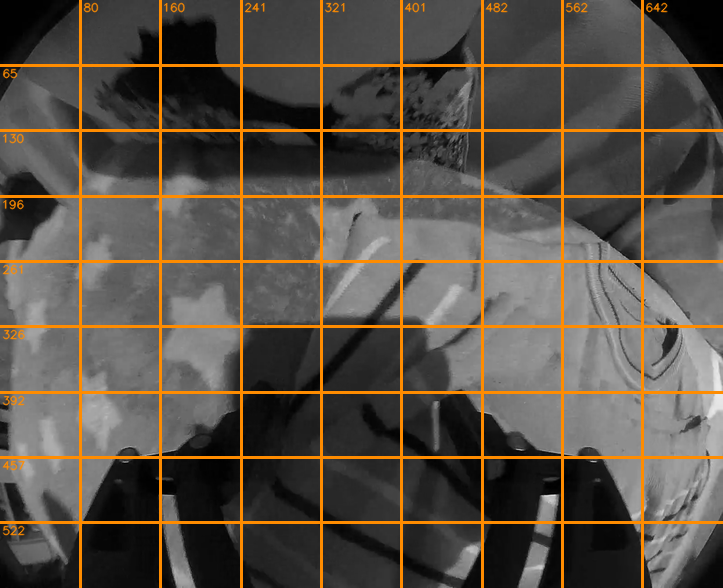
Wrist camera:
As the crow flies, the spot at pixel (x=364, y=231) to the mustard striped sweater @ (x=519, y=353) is 87 mm.
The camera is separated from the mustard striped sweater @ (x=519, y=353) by 104 mm.
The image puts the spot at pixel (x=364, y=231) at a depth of 122 mm.
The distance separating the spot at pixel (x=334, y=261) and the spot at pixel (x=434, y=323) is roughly 53 mm.
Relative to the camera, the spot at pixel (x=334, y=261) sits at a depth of 125 mm.
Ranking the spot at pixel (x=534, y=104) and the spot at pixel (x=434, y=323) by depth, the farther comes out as the spot at pixel (x=534, y=104).
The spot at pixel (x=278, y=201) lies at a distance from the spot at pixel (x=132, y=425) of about 144 mm.
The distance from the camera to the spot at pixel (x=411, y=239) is 120 mm.
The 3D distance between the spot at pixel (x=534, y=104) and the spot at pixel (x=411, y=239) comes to 161 mm.
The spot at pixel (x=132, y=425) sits 100 mm from the camera.
